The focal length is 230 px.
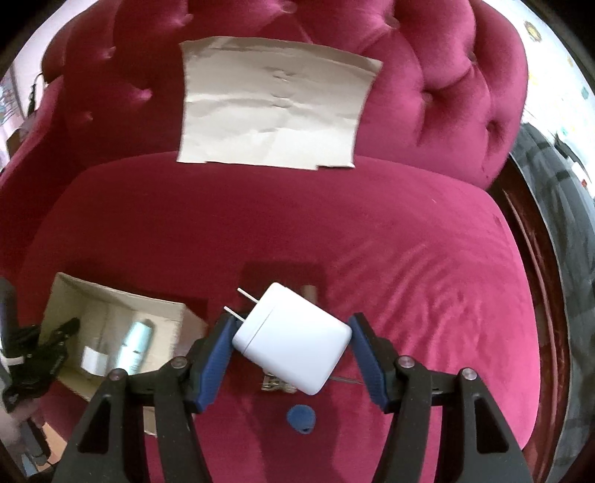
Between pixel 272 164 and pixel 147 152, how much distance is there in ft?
0.988

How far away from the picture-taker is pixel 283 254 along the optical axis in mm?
278

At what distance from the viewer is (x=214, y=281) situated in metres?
0.258

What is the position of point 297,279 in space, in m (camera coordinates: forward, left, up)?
(0.263, -0.004, -0.026)

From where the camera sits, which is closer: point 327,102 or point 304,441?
point 304,441

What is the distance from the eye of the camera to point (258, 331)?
0.350 feet

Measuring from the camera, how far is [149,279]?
252 millimetres

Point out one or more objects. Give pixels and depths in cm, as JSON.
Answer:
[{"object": "red sofa seat", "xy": [409, 242], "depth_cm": 29.3}, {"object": "white charger", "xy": [292, 344], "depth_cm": 10.5}]

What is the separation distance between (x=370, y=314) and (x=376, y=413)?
0.117 metres

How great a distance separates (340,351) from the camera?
10.6cm

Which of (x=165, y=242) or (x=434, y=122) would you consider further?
(x=434, y=122)

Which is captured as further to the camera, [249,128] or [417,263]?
[249,128]

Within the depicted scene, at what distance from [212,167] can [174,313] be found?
26.0cm

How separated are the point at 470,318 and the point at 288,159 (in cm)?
38.0

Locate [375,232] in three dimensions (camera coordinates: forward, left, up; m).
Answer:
(0.298, -0.111, 0.033)

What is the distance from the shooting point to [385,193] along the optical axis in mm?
338

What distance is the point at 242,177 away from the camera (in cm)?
33.9

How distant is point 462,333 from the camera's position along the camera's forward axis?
23.7 centimetres
